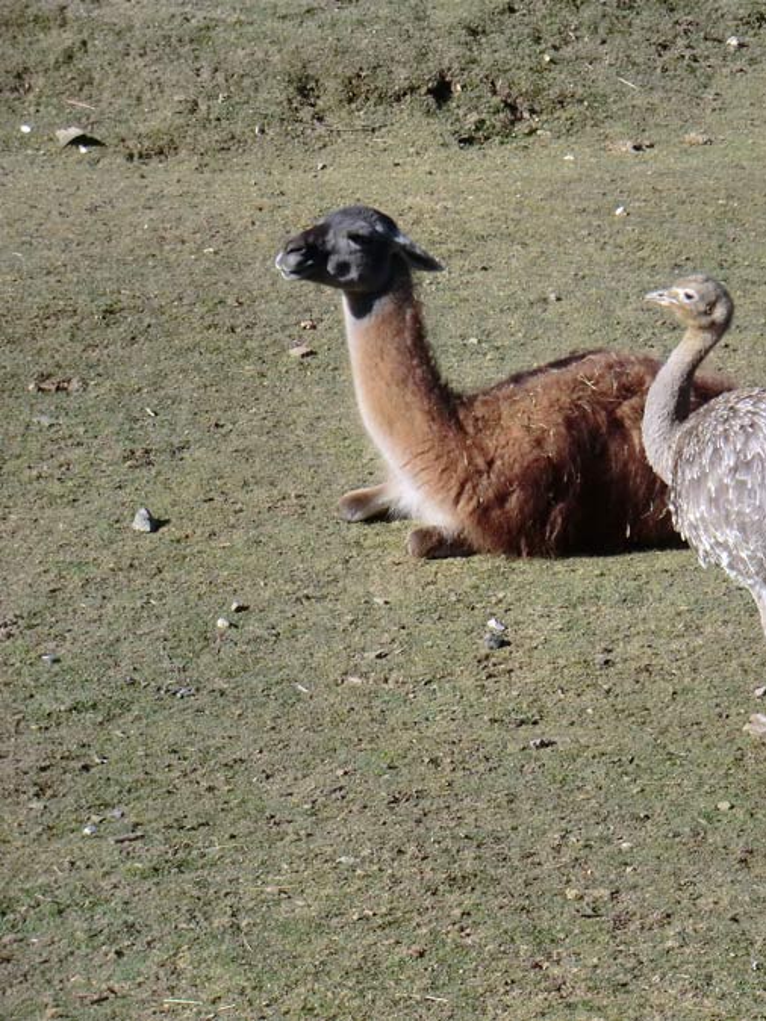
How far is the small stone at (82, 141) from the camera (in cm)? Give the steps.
Edge pixels: (54, 134), (105, 145)
Actual size: about 29.8 cm
Size in the image = sqrt((105 - 54)^2 + (145 - 134)^2) = 52 px
Focal length: about 3660 px
Distance from the camera = focal length * actual size / size in the image = 3660 * 29.8 / 52 = 2097.5 cm
